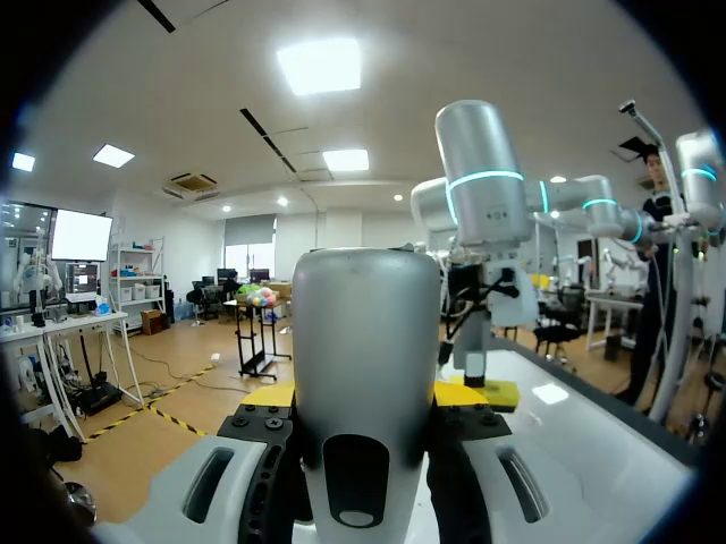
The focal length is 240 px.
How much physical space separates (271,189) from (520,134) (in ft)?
12.995

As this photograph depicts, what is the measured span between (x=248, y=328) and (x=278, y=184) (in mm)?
2579

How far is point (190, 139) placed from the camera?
1.861m

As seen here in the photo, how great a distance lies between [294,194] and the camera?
163.90 inches

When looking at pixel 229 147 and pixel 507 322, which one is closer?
pixel 507 322

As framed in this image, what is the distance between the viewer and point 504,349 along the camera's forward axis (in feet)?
2.196

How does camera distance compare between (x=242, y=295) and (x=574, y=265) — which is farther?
(x=574, y=265)

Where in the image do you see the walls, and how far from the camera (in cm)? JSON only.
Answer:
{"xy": [183, 243], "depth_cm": 406.1}

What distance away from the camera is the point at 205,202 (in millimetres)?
3840

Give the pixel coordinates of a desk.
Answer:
(62, 329)

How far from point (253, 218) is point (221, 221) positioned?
1.127 metres

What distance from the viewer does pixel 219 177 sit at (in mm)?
3107

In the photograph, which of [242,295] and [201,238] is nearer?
[242,295]

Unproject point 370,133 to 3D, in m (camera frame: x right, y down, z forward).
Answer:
(0.020, -1.733, 2.450)

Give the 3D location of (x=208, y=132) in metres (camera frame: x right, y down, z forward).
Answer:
(-1.797, -1.663, 1.853)

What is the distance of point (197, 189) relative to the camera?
3352mm

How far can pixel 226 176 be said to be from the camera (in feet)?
10.307

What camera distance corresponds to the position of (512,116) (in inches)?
68.28

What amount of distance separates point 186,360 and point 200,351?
0.380 meters
